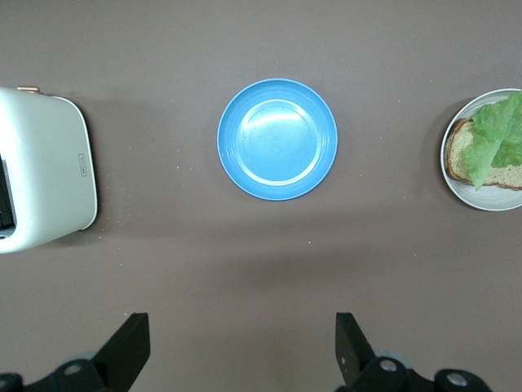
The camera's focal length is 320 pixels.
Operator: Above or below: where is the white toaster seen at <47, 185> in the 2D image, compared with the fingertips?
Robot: above
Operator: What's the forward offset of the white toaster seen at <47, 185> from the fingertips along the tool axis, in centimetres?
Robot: 28
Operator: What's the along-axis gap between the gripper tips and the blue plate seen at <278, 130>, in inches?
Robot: 15
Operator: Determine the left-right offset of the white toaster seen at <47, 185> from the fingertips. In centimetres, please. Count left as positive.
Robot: 29
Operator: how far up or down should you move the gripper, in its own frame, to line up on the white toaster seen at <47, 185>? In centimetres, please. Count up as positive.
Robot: 6
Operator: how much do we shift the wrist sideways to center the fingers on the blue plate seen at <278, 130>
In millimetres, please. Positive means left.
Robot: -35
